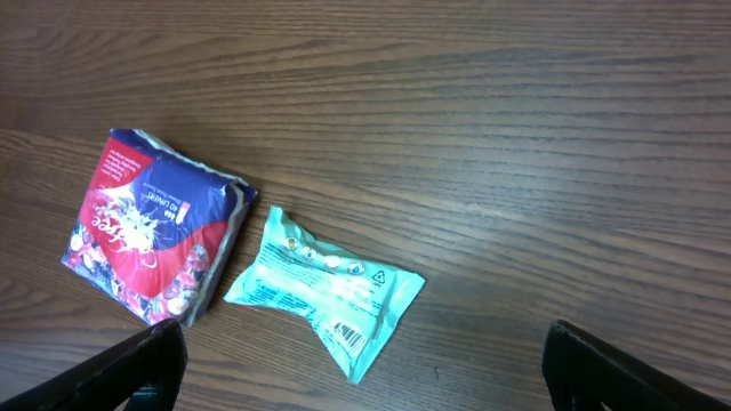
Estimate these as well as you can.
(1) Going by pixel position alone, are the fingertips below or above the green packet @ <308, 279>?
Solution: The fingertips appear below the green packet @ <308, 279> in the photo.
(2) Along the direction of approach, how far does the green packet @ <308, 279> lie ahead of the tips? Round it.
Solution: Approximately 0.14 meters.
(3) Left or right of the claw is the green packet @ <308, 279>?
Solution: Left, I think.
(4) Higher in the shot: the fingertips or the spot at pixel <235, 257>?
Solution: The spot at pixel <235, 257> is higher in the shot.
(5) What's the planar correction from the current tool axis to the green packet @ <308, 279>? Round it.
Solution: Move 0.04 meters to the left and 0.09 meters down.
